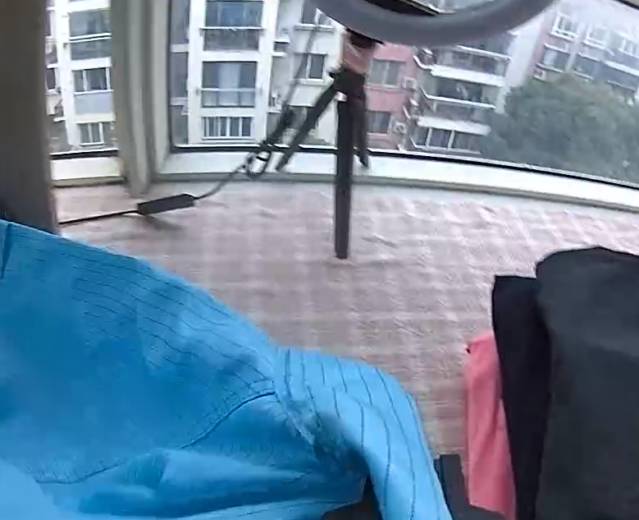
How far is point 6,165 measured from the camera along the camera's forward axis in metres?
0.416

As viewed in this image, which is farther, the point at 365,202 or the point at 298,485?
the point at 365,202

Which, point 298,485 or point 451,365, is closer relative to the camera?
point 298,485

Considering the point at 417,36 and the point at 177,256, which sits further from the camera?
the point at 177,256

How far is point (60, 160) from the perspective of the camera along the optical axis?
555mm

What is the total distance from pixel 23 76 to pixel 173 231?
211mm

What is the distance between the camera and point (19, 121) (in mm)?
398

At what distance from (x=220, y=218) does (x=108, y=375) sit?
32.0cm

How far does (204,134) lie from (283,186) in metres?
0.133

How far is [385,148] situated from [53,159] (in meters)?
0.407

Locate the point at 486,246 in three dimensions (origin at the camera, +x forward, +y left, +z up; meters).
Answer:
(0.473, -0.161, 0.015)

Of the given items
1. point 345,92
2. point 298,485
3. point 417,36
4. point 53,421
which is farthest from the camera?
point 345,92

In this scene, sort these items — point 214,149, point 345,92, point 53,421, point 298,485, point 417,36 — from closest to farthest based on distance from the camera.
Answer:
point 298,485
point 53,421
point 417,36
point 345,92
point 214,149

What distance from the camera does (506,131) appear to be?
600 millimetres

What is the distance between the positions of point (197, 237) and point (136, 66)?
0.197 metres

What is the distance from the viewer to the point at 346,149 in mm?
431

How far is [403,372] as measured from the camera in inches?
13.58

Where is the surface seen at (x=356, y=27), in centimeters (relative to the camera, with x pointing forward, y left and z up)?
(33.0, -1.9, 16.4)

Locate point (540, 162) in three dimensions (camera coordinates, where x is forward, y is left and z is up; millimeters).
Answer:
(627, -290, 139)

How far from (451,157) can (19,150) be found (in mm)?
490

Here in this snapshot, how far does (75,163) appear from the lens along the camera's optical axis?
54.7cm

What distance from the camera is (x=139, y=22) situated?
446 millimetres

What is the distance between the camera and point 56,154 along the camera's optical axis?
566 mm
